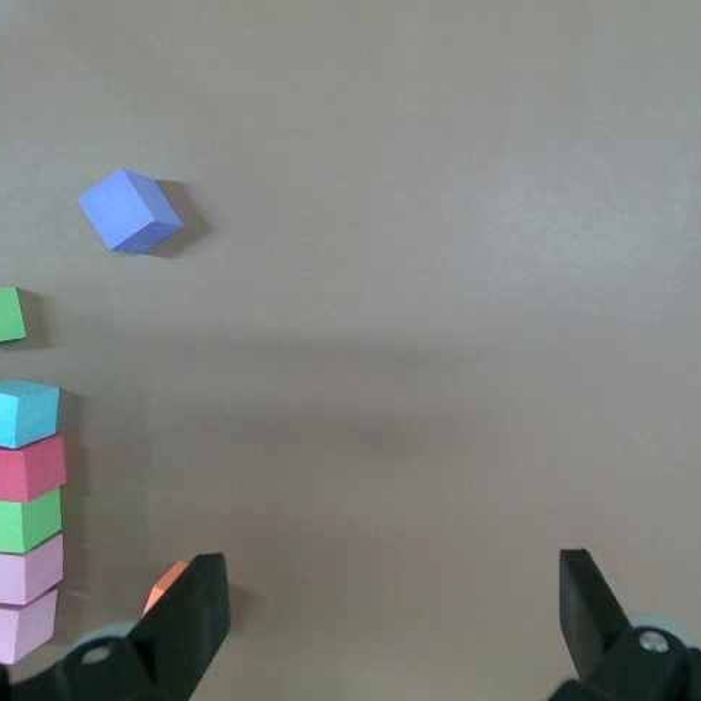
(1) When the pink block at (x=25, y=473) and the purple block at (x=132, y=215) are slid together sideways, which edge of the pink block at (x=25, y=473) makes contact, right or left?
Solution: Right.
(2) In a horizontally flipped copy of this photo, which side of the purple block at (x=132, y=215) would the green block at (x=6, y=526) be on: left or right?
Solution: Right.
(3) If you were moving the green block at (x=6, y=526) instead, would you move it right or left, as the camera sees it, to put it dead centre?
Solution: Right.
